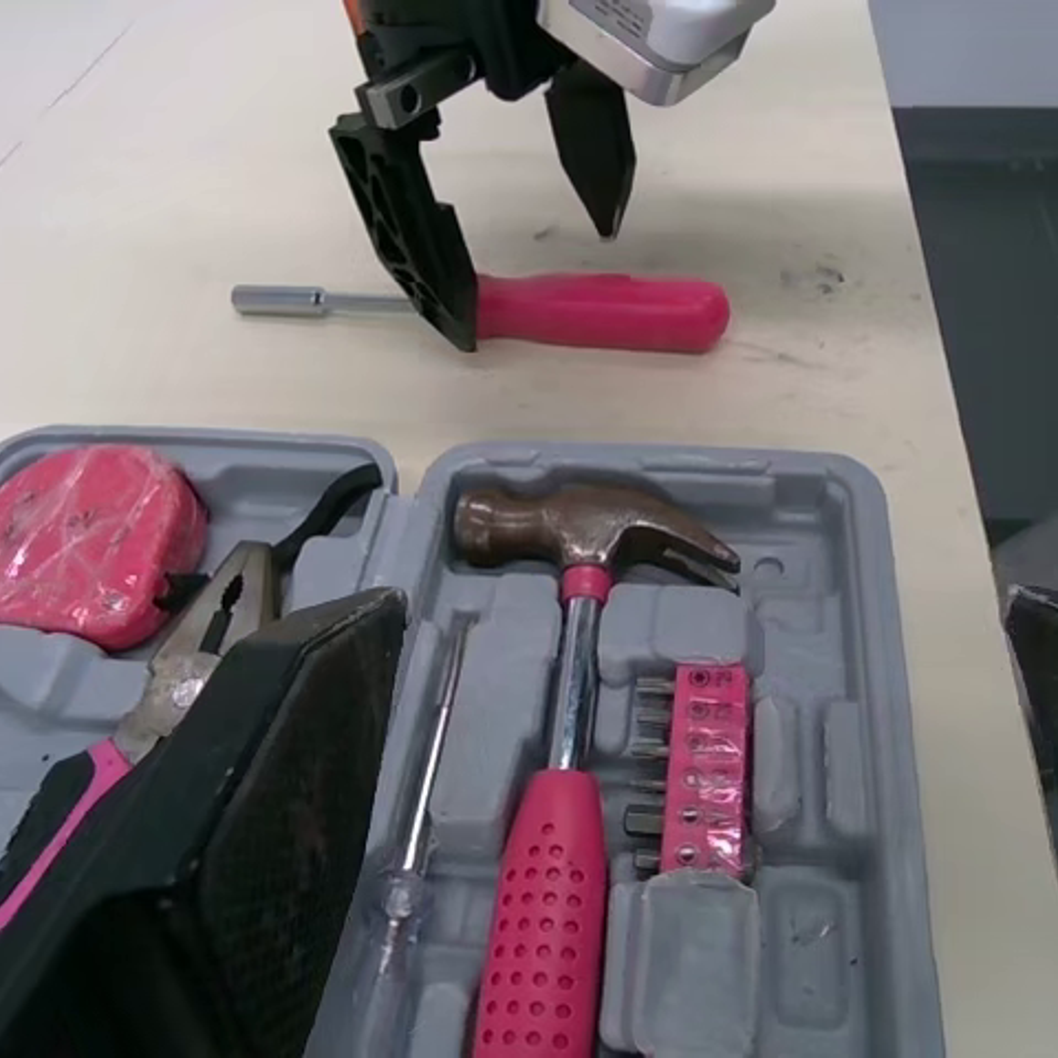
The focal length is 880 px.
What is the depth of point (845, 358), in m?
0.284
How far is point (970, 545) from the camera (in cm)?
23.5
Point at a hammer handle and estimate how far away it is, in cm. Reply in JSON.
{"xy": [538, 992], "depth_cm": 15.4}
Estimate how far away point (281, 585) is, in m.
0.224
